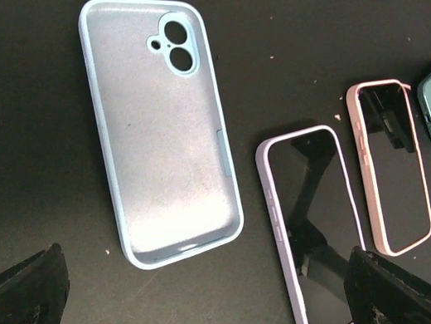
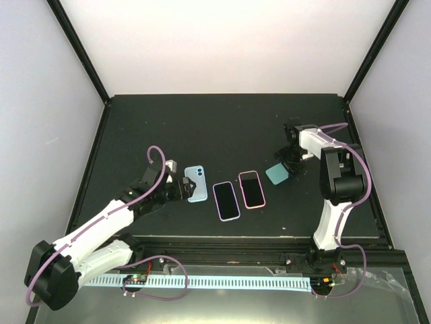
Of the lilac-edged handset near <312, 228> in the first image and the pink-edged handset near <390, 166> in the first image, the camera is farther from the pink-edged handset.
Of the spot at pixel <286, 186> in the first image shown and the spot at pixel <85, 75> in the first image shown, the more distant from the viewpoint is the spot at pixel <286, 186> in the first image shown.
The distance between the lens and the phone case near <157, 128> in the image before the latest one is 19.4cm.
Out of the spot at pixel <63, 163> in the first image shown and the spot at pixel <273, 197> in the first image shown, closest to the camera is the spot at pixel <63, 163> in the first image shown.
